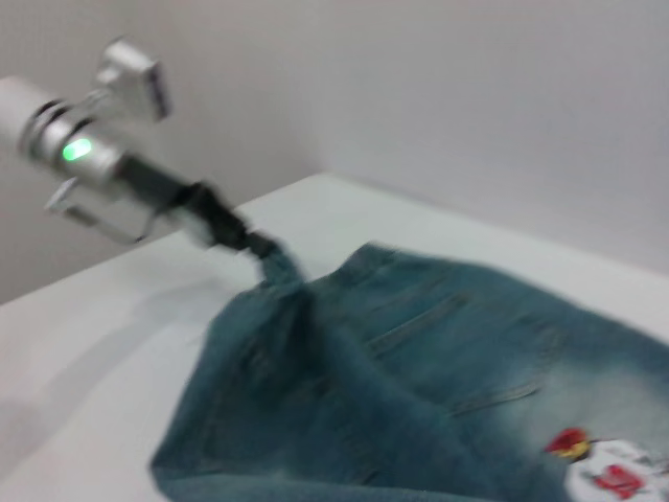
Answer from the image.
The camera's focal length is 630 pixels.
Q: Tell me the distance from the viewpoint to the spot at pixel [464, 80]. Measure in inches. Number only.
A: 25.8
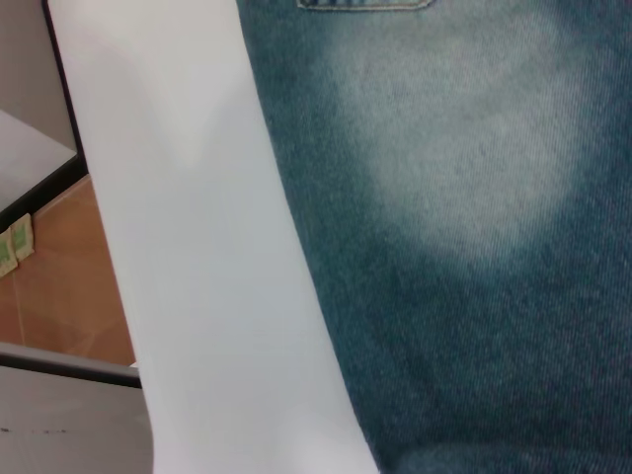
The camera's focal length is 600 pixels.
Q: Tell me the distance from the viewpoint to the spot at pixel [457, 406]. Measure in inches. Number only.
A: 8.2
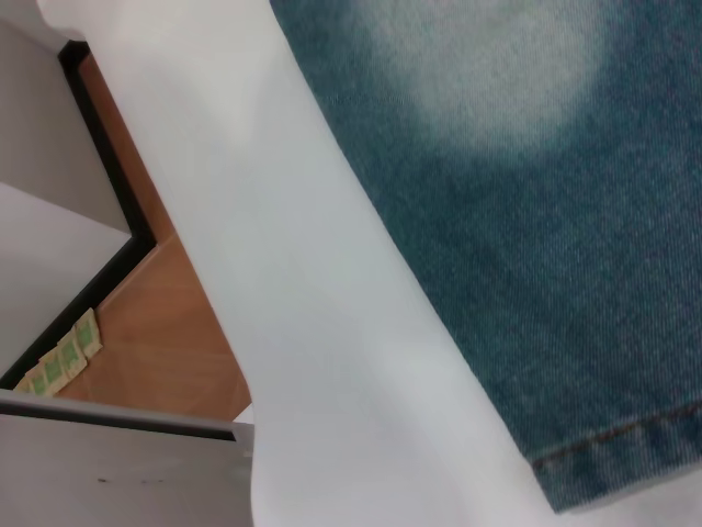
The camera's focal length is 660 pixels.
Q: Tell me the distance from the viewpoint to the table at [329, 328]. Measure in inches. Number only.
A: 11.0
